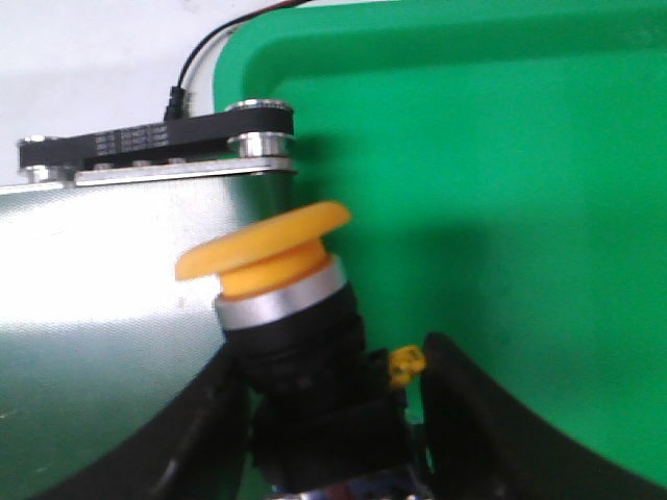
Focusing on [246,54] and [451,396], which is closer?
[451,396]

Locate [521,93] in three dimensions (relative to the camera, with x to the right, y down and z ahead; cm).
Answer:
(10.0, -7.6, 27.1)

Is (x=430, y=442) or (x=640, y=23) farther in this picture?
(x=640, y=23)

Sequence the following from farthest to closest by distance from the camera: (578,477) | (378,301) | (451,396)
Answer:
(378,301) → (451,396) → (578,477)

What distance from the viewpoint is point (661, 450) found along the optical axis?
10.28 inches

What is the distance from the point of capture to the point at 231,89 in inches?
9.26

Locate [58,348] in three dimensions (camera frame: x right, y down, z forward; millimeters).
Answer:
(-99, 40, 189)

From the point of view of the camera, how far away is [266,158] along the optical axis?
0.196 m

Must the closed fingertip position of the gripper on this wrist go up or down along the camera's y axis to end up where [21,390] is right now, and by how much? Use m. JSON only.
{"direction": "down", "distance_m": 0.023}

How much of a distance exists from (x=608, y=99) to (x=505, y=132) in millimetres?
57

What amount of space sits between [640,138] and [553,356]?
0.123m

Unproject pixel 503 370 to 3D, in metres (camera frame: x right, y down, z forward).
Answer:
(0.088, 0.067, 0.260)

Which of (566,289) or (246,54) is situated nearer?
(246,54)

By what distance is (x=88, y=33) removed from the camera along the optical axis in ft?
0.877

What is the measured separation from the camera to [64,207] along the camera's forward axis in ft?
0.629

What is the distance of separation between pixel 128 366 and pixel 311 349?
0.398 feet

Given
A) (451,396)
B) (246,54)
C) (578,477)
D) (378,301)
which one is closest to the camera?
(578,477)

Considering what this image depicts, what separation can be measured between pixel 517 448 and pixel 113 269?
0.161 metres

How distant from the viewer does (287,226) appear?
0.096 metres

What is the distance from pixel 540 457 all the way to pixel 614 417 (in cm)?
23.3

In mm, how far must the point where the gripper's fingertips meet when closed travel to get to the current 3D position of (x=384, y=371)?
17

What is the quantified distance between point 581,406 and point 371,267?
127mm

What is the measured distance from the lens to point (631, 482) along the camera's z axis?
2.45 inches

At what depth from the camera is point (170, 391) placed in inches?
7.46

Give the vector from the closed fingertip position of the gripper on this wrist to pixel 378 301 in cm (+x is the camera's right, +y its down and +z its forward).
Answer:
(2.2, 0.0, 14.3)

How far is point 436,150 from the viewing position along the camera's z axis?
267 millimetres

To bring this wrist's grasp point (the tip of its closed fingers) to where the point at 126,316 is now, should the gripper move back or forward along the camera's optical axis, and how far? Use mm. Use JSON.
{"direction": "forward", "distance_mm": 74}
